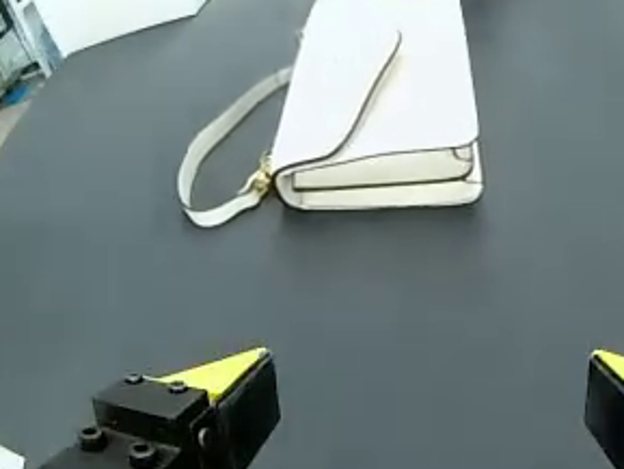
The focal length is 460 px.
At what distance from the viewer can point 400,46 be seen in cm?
30.3

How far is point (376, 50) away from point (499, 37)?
178mm

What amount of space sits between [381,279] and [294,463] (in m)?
0.121

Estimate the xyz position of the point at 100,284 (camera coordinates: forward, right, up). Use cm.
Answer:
(34.2, -17.4, -4.1)

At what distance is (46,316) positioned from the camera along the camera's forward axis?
340mm

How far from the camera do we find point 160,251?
342 mm

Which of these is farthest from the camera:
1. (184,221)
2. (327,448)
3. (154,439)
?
(184,221)

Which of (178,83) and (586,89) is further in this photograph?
(178,83)

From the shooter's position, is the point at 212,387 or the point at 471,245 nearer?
the point at 212,387

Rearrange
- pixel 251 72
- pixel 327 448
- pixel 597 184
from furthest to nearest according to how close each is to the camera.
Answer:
pixel 251 72 → pixel 597 184 → pixel 327 448

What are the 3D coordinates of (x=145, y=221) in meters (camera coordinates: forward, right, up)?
(0.369, -0.142, 0.009)

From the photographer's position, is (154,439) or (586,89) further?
(586,89)

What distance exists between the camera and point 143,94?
50.6 centimetres

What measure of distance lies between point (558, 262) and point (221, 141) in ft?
0.972

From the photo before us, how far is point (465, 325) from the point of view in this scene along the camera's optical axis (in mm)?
242

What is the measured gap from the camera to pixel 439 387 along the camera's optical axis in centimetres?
22.6

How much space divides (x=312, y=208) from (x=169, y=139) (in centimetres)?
20.2

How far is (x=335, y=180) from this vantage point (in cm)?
28.0

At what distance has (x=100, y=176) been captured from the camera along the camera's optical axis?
43.0cm

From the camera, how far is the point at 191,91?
47.4 centimetres

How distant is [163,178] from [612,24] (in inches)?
18.82

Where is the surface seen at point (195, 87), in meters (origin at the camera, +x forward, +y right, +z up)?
(0.479, -0.135, 0.157)
